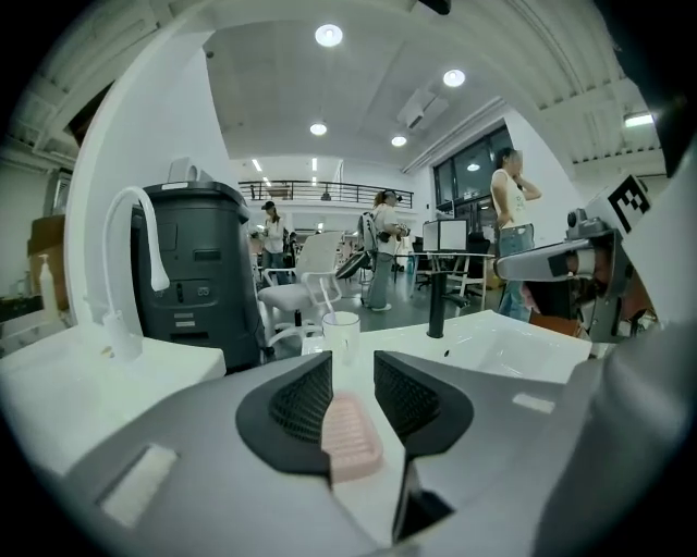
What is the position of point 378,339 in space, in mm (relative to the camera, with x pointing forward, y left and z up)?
(402, -67, -166)

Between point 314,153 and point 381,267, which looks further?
point 314,153

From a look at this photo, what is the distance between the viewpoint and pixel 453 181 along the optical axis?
4.891 m

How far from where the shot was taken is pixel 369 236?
1.796 meters

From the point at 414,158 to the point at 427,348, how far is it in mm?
7759

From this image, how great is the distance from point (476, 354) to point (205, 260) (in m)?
0.987

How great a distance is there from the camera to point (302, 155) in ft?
16.721

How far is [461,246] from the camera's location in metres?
1.905

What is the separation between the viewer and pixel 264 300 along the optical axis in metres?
1.027

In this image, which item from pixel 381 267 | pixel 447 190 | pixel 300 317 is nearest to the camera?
pixel 300 317

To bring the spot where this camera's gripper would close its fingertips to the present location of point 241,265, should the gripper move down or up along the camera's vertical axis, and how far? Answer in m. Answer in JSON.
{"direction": "up", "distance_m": 0.101}

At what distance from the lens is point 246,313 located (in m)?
0.720

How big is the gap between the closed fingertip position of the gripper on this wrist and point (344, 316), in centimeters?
22.8

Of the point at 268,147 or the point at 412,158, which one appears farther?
the point at 412,158

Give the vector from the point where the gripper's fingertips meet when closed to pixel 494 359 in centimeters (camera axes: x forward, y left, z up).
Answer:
(17.7, -32.5, -14.4)

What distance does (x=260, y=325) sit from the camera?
95.7 centimetres

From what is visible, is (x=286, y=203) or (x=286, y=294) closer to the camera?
(x=286, y=294)

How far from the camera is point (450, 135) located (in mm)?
3731

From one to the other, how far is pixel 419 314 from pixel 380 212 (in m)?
1.292

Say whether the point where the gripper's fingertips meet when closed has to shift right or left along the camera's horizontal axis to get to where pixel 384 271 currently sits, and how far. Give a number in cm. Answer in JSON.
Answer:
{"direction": "right", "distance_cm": 37.4}

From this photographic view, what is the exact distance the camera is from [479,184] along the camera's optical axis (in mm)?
3934

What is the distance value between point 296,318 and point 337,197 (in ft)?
19.027

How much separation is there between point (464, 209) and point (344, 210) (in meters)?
4.207

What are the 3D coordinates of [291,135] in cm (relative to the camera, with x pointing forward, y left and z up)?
(433.7, 205.2, 473.4)

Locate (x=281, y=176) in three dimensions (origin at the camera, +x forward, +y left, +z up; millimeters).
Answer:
(5862, 2916, 4088)

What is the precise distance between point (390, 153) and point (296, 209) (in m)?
4.352

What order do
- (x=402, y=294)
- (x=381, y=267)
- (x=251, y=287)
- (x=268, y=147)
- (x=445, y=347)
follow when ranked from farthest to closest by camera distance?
(x=268, y=147)
(x=402, y=294)
(x=381, y=267)
(x=251, y=287)
(x=445, y=347)
